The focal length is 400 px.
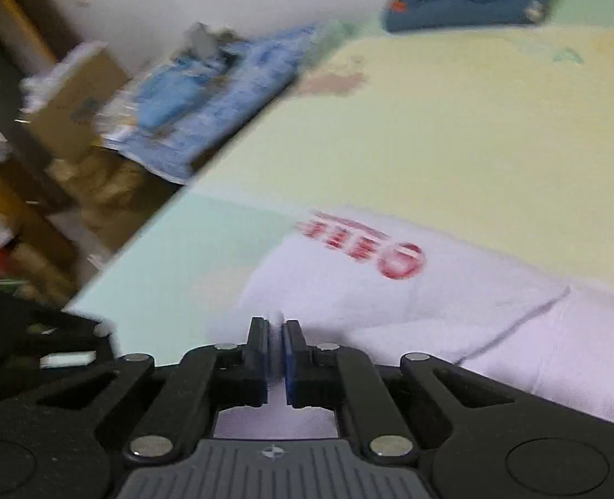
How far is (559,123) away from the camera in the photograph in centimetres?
23.9

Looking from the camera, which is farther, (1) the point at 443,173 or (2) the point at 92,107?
(2) the point at 92,107

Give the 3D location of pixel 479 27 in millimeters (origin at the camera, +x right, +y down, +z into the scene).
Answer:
(203, -247, 385)

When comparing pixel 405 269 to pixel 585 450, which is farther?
pixel 405 269

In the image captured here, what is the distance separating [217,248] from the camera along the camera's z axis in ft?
1.075

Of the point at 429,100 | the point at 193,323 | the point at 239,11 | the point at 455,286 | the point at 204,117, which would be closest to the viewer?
the point at 455,286

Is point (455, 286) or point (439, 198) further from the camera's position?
point (439, 198)

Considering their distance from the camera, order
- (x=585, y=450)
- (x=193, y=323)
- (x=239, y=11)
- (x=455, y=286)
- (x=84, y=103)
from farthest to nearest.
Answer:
(x=84, y=103), (x=239, y=11), (x=193, y=323), (x=455, y=286), (x=585, y=450)

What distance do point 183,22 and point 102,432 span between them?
1.349 meters

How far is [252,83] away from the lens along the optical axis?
0.635 meters

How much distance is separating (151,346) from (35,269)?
1996 millimetres

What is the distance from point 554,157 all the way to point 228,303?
240 mm

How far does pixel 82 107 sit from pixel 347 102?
1.095m

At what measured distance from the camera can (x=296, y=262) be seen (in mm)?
168

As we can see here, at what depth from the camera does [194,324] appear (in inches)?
10.89

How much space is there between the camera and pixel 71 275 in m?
2.143

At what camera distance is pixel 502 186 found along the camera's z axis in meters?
0.232

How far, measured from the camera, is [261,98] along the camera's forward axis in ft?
2.025

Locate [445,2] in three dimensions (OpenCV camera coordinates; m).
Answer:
(0.173, -0.291, 0.404)

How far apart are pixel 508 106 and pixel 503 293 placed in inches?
8.39

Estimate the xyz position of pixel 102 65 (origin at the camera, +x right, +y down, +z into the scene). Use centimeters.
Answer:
(-66.7, -60.4, 111.9)

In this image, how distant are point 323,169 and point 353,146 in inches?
1.31

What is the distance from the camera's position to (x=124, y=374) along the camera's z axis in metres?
0.075
